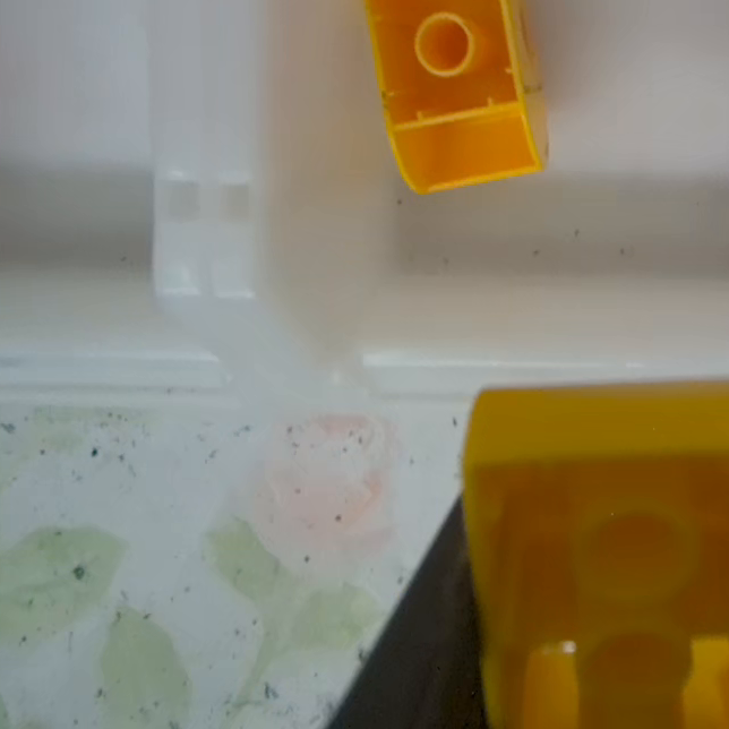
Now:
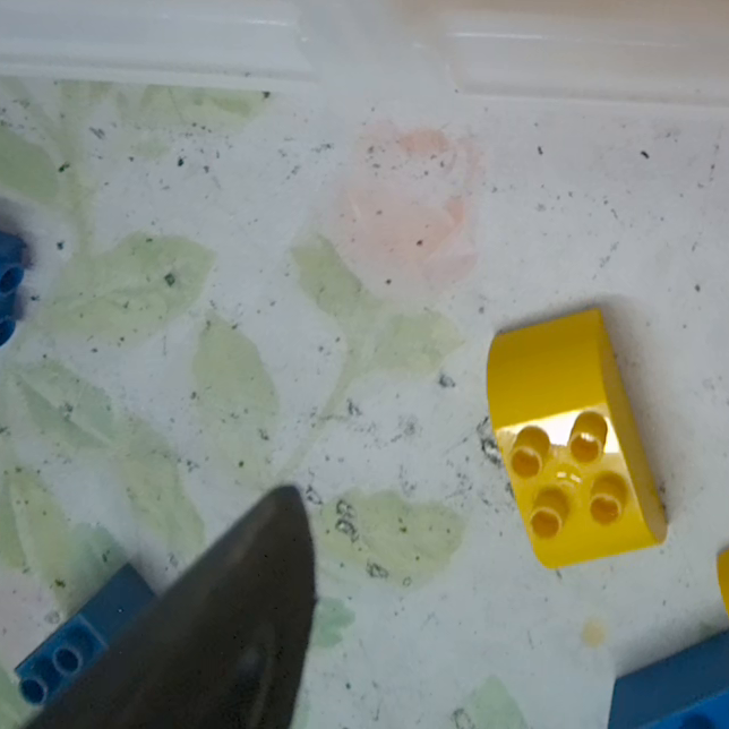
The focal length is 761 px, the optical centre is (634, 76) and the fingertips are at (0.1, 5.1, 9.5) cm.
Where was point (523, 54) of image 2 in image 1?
[433, 371]
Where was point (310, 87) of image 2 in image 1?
[231, 400]
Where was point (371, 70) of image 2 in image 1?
[292, 397]
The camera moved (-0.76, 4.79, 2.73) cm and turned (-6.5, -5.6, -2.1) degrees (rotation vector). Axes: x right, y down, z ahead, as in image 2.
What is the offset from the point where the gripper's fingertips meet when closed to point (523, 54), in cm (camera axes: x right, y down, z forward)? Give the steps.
Same point in image 1: (433, 371)
Lens distortion: small, but non-square pixels can throw off triangulation
Depth ≈ 16.6 cm
Right of the camera = (x − centre x) × depth / focal length = (523 − 634) × 16.6 / 761 = -2.4 cm
Down from the camera = (y − centre y) × depth / focal length = (54 − 76) × 16.6 / 761 = -0.5 cm
Offset = (right, down, depth) − fingertips = (-2.4, -0.5, 16.6) − (0.1, 5.1, 9.5) = (-2.5, -5.6, 7.1) cm
Would closing now pinch that exact spot? no
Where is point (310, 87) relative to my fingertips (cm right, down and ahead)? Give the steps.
Same point in image 1: (231, 400)
Lens distortion: small, but non-square pixels can throw off triangulation
Depth ≈ 21.6 cm
Right of the camera = (x − centre x) × depth / focal length = (310 − 634) × 21.6 / 761 = -9.2 cm
Down from the camera = (y − centre y) × depth / focal length = (87 − 76) × 21.6 / 761 = 0.3 cm
Offset = (right, down, depth) − fingertips = (-9.2, 0.3, 21.6) − (0.1, 5.1, 9.5) = (-9.3, -4.8, 12.1) cm
Would closing now pinch that exact spot? no
